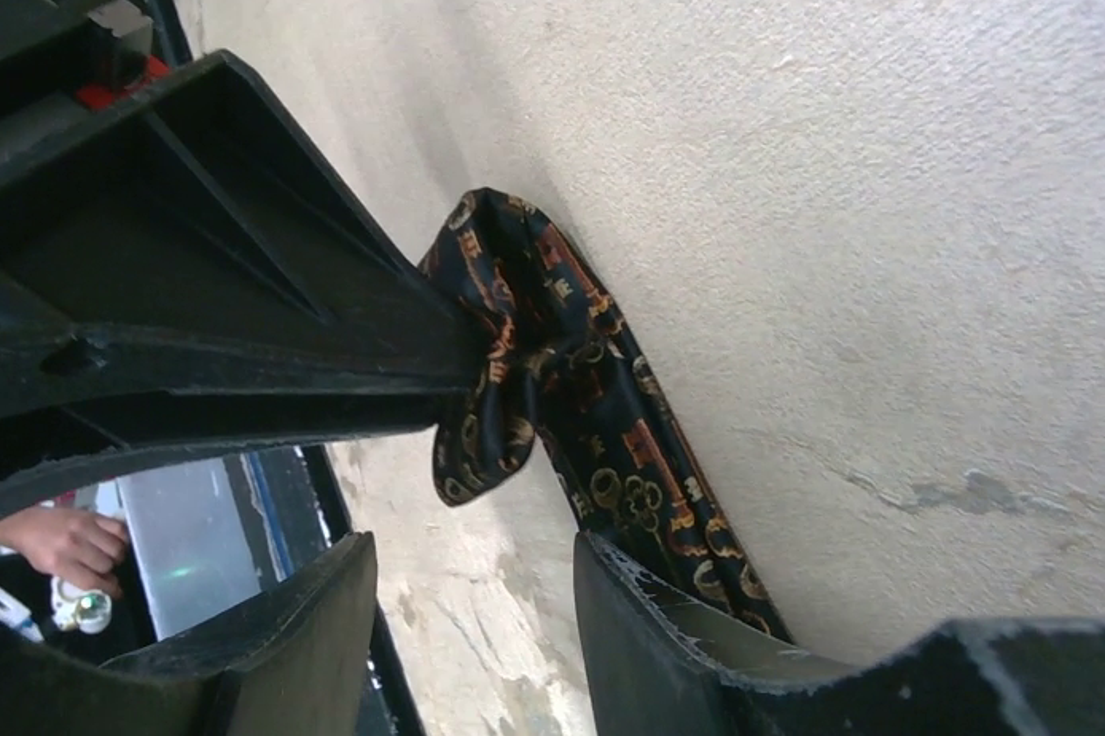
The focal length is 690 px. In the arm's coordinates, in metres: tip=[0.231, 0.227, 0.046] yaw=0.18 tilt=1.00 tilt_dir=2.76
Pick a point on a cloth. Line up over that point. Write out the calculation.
Cloth: at (569, 391)
Spot straight below the gripper: (576, 498)
Offset right in the picture ≈ -0.005 m
Offset up in the picture ≈ 0.025 m
Picture right, in the arm's axes = (cos(yaw), sin(yaw)) = (cos(0.18), sin(0.18)) = (0.984, 0.179)
Picture up, in the arm's axes = (-sin(yaw), cos(yaw)) = (-0.179, 0.984)
Move = offset right × picture right + offset up × picture up = -0.005 × (0.984, 0.179) + 0.025 × (-0.179, 0.984) = (-0.009, 0.024) m
Goal = tip + move = (0.231, 0.227) + (-0.009, 0.024) = (0.222, 0.251) m
Length of the move = √((-0.009)² + 0.024²) = 0.026 m
Lined up to begin with (within 0.02 m)? 0.026 ≥ 0.02, so no
